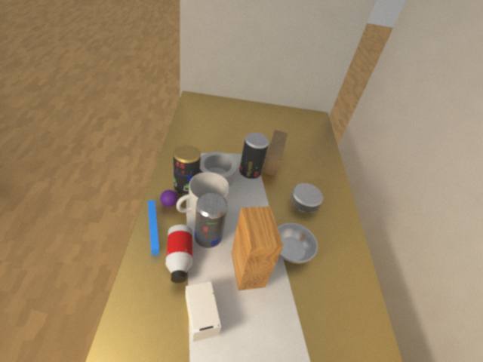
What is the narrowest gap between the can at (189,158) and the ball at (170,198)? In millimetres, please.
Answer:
18
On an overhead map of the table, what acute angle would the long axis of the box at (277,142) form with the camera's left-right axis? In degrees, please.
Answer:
76
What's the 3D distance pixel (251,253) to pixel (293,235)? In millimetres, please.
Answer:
240
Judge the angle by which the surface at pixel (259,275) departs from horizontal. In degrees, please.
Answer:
90
